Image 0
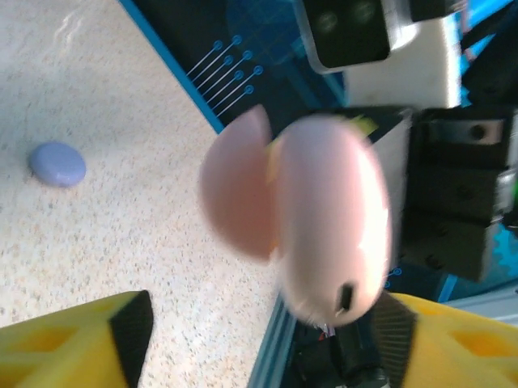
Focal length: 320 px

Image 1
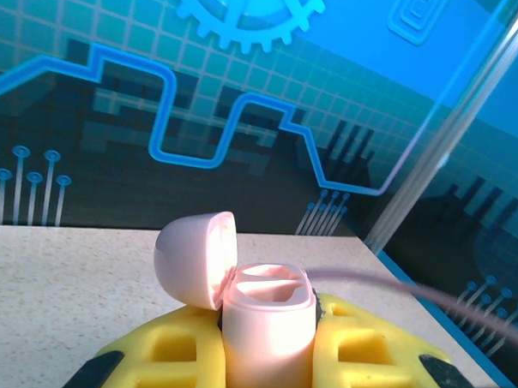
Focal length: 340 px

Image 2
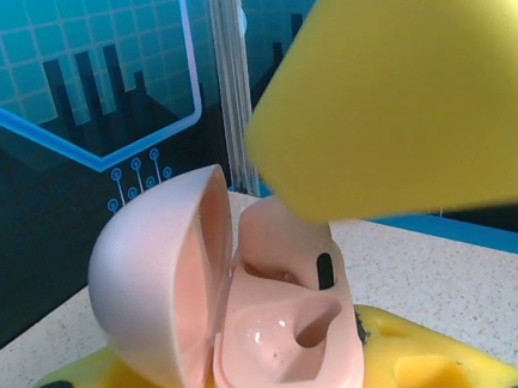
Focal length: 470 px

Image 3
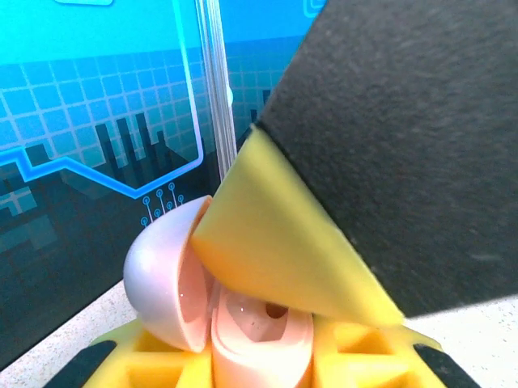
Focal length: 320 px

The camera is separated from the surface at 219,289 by 3 inches.
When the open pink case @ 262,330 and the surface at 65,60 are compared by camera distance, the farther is the surface at 65,60.
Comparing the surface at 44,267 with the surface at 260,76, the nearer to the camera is the surface at 44,267.
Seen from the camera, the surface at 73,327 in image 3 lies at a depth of 20 inches.
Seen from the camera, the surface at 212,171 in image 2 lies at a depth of 3 inches.
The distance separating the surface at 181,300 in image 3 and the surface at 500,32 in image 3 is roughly 2 inches.
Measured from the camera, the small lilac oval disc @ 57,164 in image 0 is 12 inches away.
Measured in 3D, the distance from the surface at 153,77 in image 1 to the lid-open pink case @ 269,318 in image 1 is 19 inches.
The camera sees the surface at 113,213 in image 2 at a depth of 26 inches.
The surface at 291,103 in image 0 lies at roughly 25 inches from the camera.
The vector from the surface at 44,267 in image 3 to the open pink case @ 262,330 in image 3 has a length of 22 inches.
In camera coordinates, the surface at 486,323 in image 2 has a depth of 20 inches.
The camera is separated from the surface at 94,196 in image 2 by 25 inches.
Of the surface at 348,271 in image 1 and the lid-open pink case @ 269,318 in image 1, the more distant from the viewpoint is the surface at 348,271 in image 1.
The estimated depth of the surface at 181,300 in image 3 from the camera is 2 inches.
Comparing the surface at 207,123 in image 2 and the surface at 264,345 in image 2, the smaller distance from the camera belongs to the surface at 264,345 in image 2.
